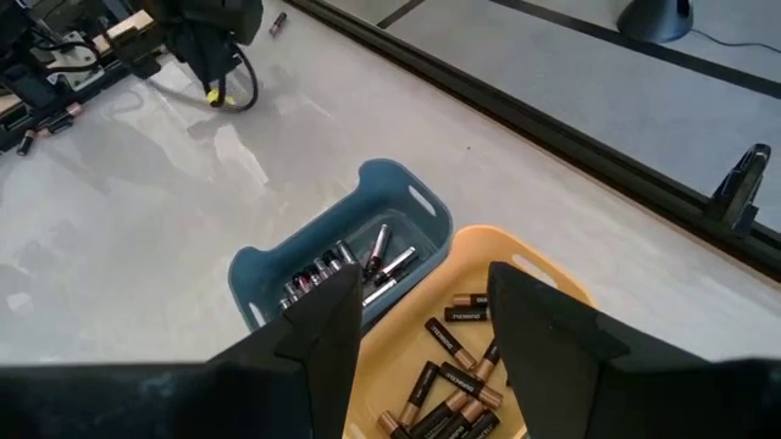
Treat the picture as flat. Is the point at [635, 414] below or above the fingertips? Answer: below
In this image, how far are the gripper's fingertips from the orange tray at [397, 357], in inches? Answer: 7.4
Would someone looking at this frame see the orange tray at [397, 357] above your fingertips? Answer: no
